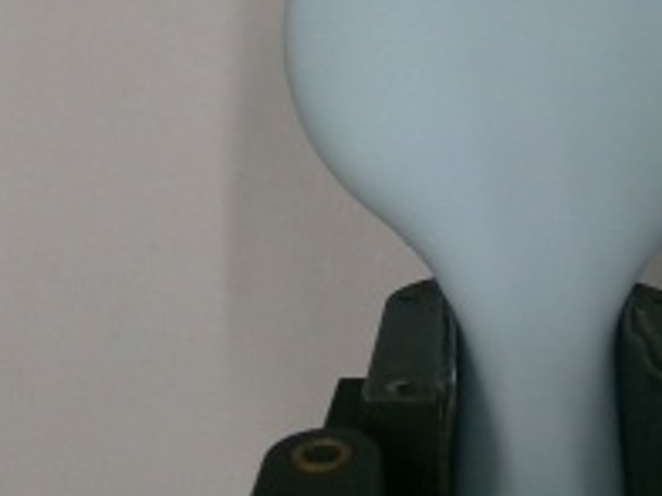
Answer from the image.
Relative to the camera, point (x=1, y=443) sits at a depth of 157 mm.
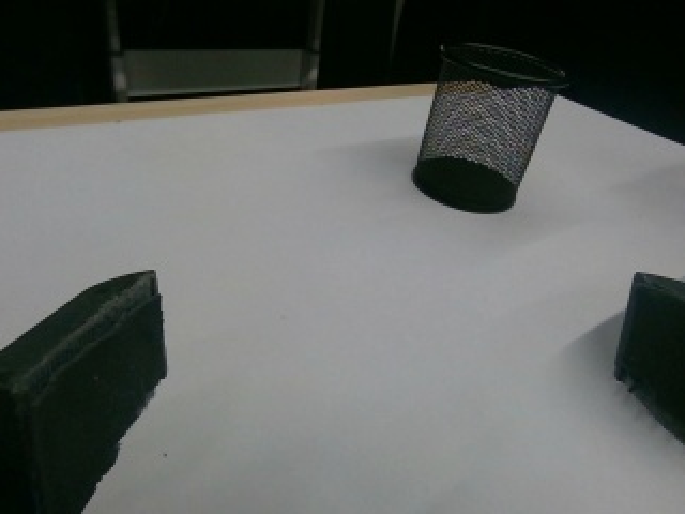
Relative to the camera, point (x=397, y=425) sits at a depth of 184 mm.
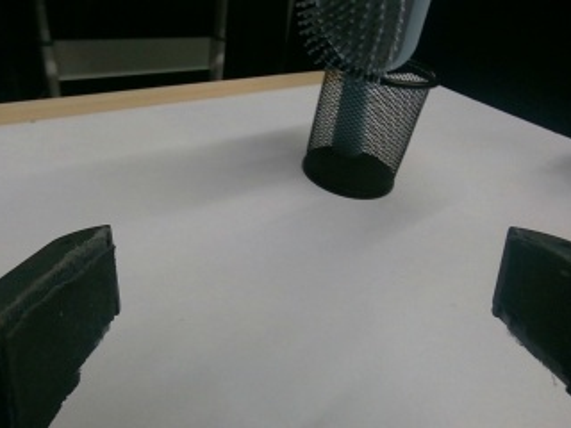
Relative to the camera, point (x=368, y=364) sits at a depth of 195 mm.
